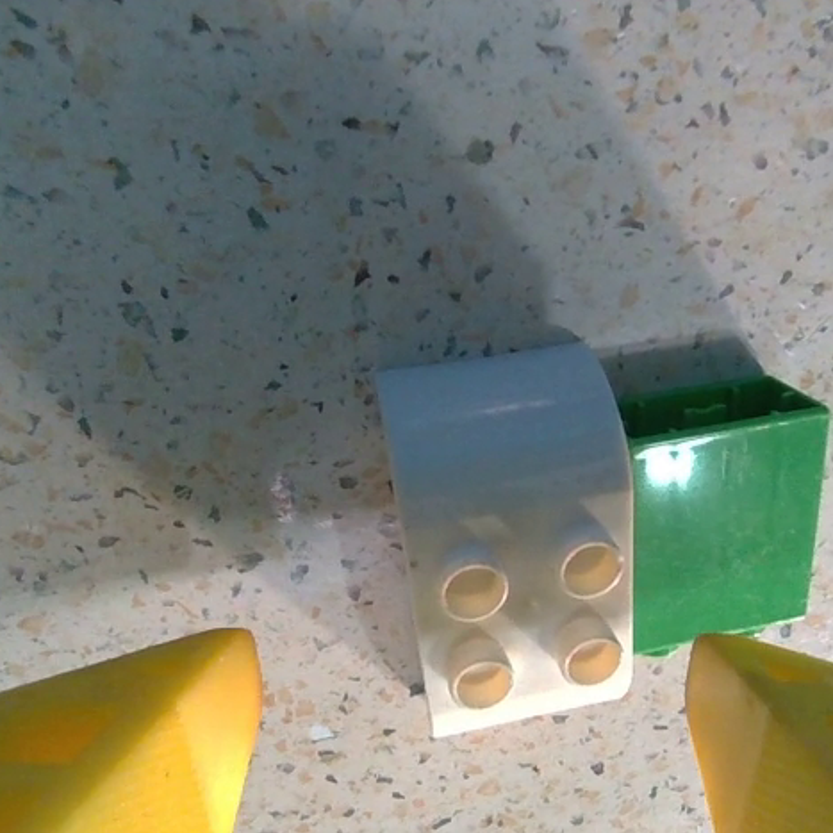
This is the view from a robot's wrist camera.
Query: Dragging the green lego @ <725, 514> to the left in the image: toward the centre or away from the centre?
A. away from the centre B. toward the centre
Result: B
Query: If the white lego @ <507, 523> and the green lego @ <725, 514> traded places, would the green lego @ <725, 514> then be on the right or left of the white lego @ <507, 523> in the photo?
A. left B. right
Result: A
